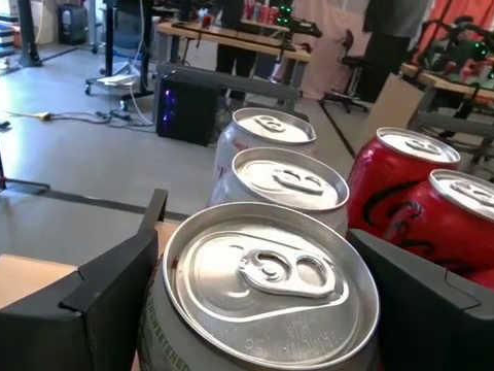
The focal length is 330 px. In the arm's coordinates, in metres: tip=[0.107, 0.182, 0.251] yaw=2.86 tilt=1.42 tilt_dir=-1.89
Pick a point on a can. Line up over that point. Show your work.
Can: at (258, 280)
Going straight down, the gripper lands at: (253, 246)
Offset right in the picture ≈ -0.004 m
Offset up in the picture ≈ -0.028 m
Picture right, in the arm's axes = (cos(yaw), sin(yaw)) = (cos(2.86), sin(2.86)) = (-0.961, 0.278)
Picture up, in the arm's axes = (-sin(yaw), cos(yaw)) = (-0.278, -0.961)
Move = offset right · picture right + offset up · picture up = -0.004 · (-0.961, 0.278) + (-0.028) · (-0.278, -0.961) = (0.012, 0.026) m
New position = tip + move = (0.107, 0.182) + (0.012, 0.026) = (0.119, 0.208) m
Length of the move = √(0.012² + 0.026²) = 0.029 m
Lined up to begin with (within 0.02 m)? 0.029 ≥ 0.02, so no
